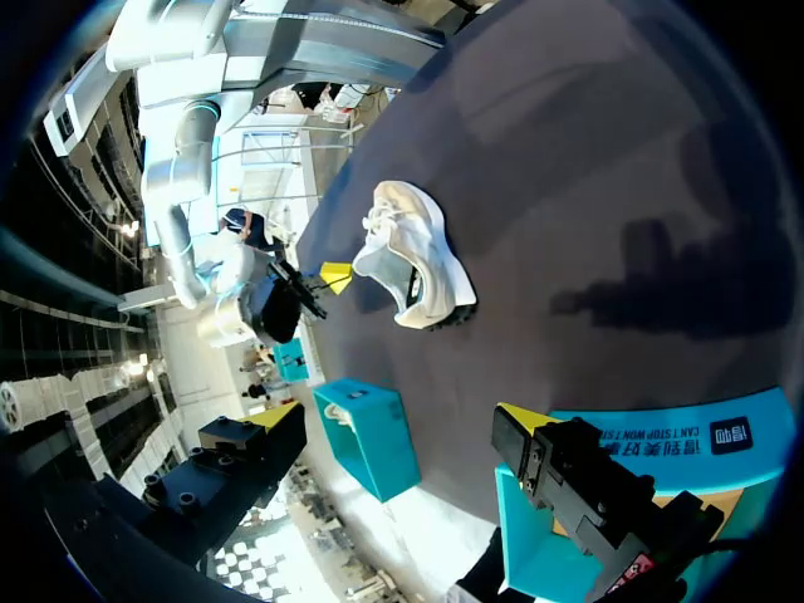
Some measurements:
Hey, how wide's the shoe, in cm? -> 14.6
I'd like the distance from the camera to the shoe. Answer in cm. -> 37.4
